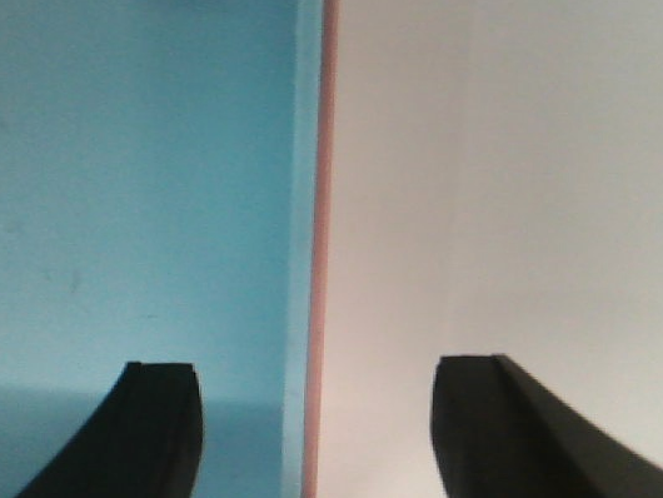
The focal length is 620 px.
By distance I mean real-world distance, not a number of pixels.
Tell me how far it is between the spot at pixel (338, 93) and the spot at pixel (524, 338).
11.7cm
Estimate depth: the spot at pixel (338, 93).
23.2cm
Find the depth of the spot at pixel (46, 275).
23.3cm
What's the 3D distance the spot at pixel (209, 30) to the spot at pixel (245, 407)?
14.9cm
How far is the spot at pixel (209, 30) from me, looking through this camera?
21.1cm
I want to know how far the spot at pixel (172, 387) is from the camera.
10.3cm
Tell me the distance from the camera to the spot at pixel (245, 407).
26.0cm
